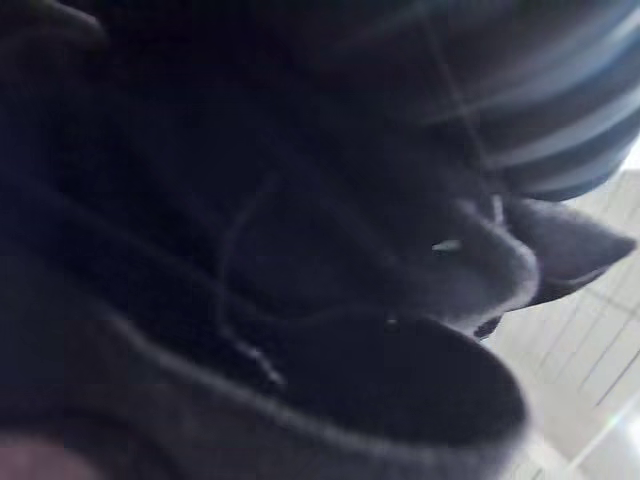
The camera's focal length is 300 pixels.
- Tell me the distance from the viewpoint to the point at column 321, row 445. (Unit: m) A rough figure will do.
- around 0.05 metres
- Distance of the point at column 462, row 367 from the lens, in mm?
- around 65 millimetres
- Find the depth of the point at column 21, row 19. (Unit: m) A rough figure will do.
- around 0.06 metres
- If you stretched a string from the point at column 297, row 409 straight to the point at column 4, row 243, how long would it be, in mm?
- around 61 millimetres
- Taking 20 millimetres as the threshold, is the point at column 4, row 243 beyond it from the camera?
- yes
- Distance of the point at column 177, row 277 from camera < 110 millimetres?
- yes
